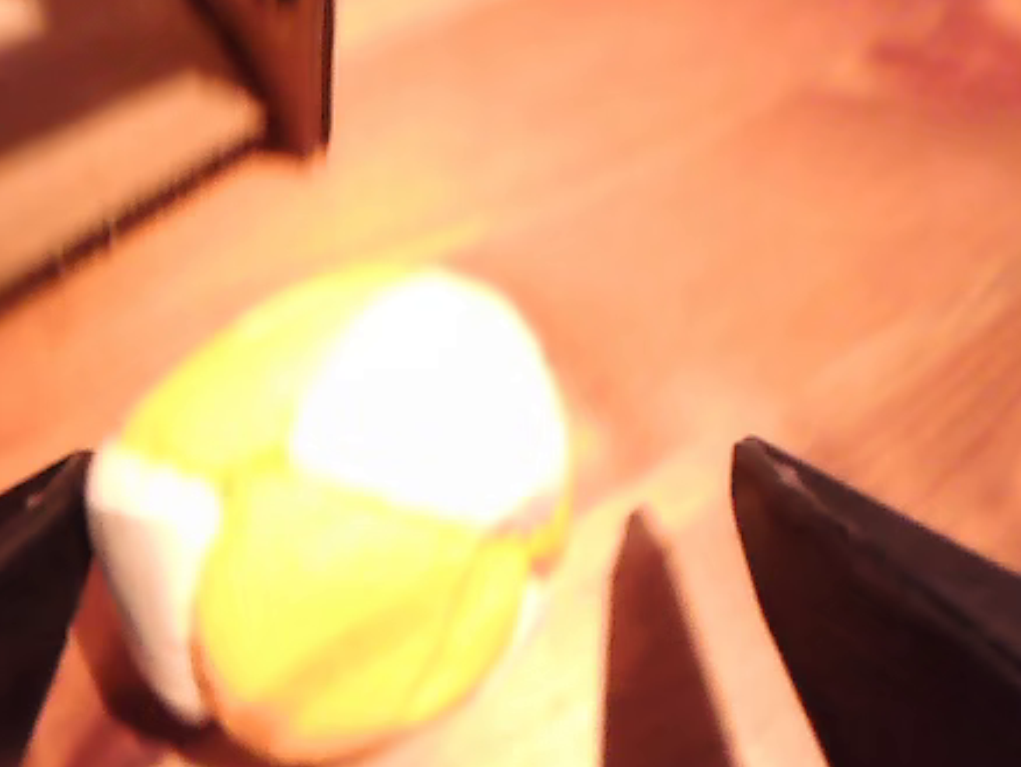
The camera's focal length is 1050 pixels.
1. At which pixel can you see the footbag, and how far away, in centimeters? If it isn't there, say can't see it.
(339, 507), 10.2 cm
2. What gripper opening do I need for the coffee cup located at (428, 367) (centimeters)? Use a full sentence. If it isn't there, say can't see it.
can't see it
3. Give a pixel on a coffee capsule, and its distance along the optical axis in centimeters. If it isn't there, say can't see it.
can't see it
